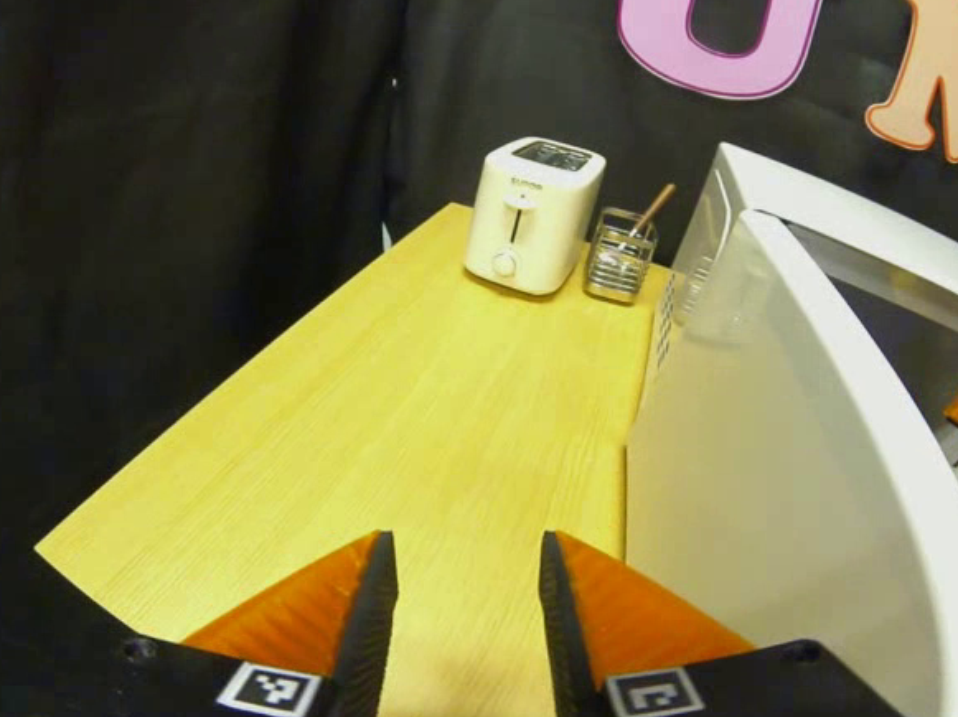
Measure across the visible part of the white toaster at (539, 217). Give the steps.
True size ≈ 12.5 cm
Opposite edges: (476, 200), (585, 230)
Size in the image = sqrt((585 - 476)^2 + (230 - 200)^2) = 113 px
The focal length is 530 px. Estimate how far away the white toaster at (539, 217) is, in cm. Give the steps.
Distance from the camera = focal length * true size / size in the image = 530 * 12.5 / 113 = 58.6 cm
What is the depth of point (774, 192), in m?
0.348
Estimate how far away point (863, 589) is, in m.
0.097
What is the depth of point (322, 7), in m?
0.565
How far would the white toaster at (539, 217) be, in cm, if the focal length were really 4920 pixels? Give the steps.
Distance from the camera = focal length * true size / size in the image = 4920 * 12.5 / 113 = 544.2 cm
